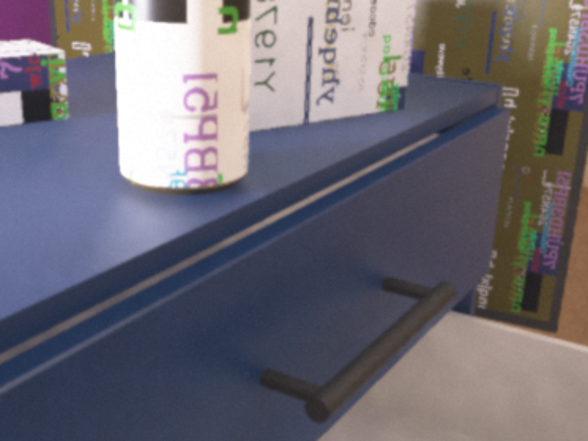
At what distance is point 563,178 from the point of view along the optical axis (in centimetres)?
79.9

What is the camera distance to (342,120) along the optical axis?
18.66 inches

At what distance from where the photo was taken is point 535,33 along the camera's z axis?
2.534ft

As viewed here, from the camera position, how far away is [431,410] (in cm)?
66.4

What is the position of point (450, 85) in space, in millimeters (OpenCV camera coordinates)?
(105, -91, 583)

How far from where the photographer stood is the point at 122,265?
272mm

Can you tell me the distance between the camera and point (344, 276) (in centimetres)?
39.7

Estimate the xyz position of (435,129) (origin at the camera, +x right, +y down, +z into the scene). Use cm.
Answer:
(8.2, -5.2, 49.7)

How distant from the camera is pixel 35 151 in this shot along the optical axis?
0.392 metres

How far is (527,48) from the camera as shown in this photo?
778 mm

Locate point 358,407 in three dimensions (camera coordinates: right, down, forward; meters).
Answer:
(0.052, 0.152, 0.685)

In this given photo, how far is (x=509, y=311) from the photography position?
858mm
